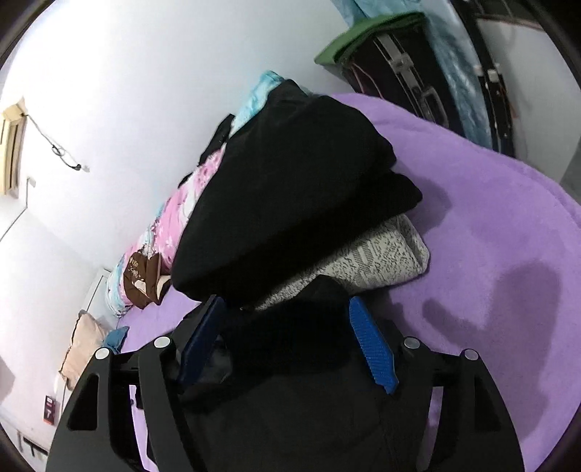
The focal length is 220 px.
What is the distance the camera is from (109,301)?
4.252 feet

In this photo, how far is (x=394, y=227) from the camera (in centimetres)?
18.7

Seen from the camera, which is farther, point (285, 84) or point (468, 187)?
point (285, 84)

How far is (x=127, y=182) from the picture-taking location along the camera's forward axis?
1.09m

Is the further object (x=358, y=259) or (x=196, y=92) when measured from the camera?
(x=196, y=92)

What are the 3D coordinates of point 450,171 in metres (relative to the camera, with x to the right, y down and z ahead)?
(0.199, -0.086, 0.205)

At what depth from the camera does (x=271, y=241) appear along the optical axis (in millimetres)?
168

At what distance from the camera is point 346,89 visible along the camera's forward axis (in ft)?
2.87

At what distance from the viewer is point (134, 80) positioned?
27.75 inches

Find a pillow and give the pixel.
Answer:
(82, 345)

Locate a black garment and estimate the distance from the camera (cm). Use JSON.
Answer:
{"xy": [291, 188], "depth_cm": 15.1}

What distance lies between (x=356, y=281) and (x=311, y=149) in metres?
0.12

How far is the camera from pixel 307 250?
0.19m

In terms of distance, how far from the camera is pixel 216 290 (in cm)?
21.7

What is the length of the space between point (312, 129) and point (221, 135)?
0.88 m

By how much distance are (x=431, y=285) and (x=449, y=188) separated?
114mm

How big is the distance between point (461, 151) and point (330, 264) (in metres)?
0.23

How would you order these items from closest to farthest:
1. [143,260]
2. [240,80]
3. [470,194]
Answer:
[470,194] < [240,80] < [143,260]

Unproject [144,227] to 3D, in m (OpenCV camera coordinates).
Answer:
(-0.968, -0.109, 1.321)
